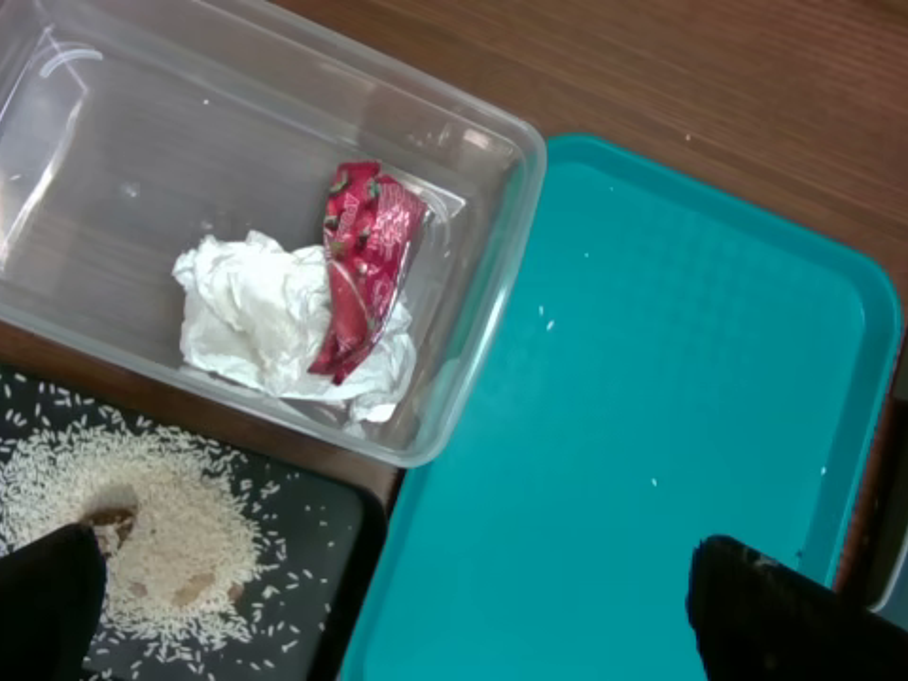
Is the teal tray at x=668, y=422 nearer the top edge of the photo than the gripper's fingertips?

yes

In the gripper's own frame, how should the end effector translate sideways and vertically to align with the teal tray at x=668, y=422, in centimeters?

right: 18.4 cm; down: 16.2 cm

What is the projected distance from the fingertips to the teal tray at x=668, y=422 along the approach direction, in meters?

roughly 0.282 m

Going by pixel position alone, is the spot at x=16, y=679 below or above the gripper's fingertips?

below

